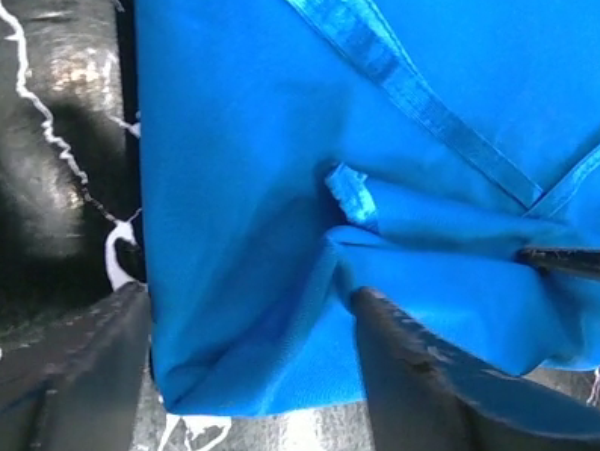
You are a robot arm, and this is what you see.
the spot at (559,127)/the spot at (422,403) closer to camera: The spot at (422,403)
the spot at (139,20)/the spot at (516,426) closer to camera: The spot at (516,426)
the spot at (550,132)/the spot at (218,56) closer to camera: The spot at (218,56)
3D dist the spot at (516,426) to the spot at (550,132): 16.9 centimetres
